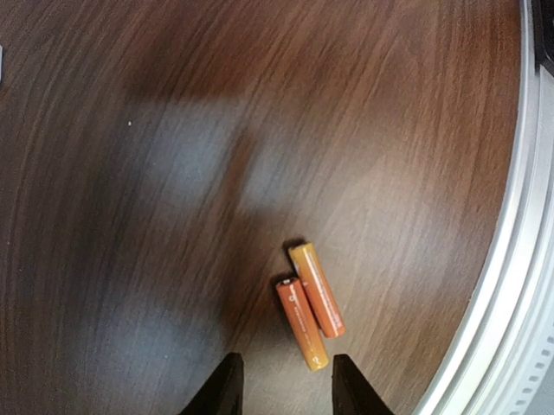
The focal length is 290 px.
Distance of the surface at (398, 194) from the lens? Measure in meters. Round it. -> About 0.13 m
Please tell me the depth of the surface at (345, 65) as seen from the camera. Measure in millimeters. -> About 125 mm
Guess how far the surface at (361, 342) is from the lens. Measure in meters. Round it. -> About 0.13 m
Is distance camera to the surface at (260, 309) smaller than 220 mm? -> Yes
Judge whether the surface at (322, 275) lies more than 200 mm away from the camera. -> No
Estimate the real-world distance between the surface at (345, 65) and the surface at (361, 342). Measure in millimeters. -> About 133 mm
